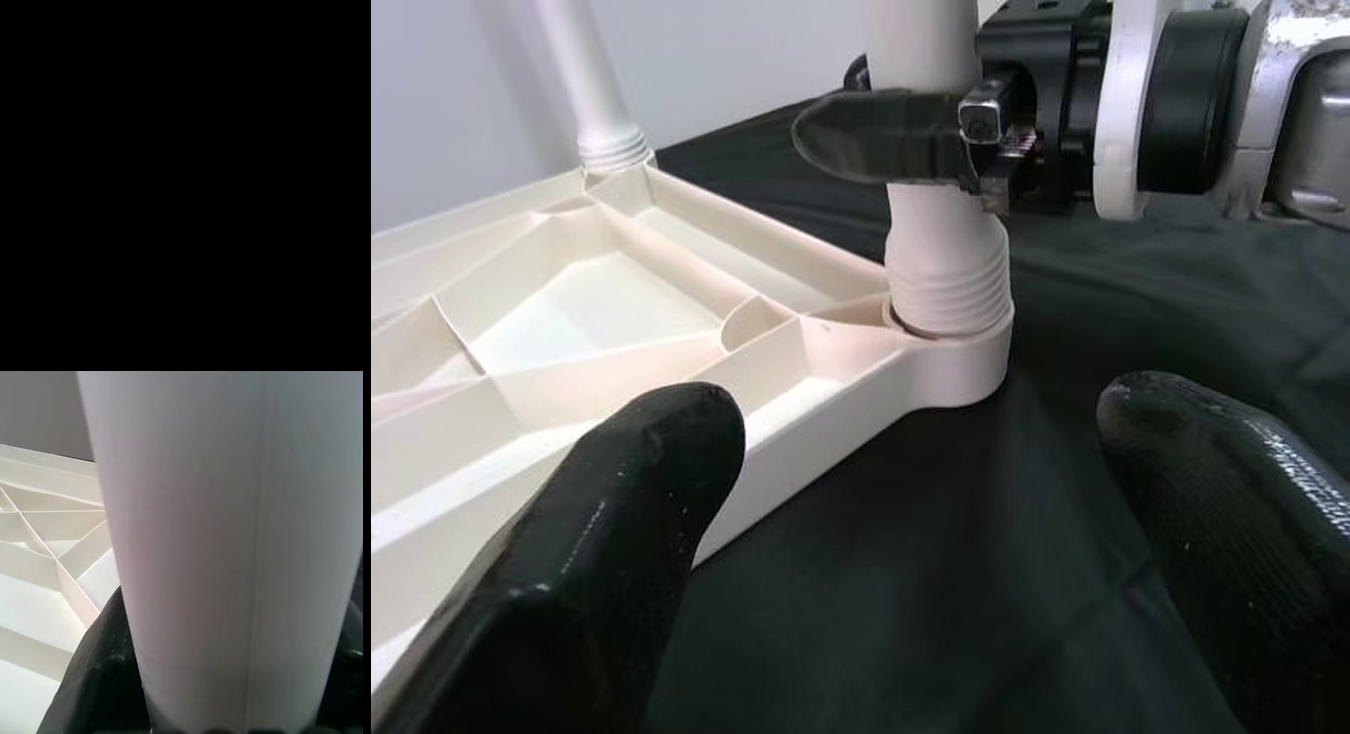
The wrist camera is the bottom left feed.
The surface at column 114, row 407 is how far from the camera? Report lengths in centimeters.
Roughly 4.9 cm.

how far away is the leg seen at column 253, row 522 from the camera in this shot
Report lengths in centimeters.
Roughly 4.9 cm.

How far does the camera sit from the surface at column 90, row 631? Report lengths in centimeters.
Roughly 6.7 cm.

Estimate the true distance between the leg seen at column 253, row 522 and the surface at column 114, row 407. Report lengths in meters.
Roughly 0.029 m.

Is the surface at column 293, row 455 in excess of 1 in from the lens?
Yes.

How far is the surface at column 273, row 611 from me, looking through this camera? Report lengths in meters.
Roughly 0.055 m.

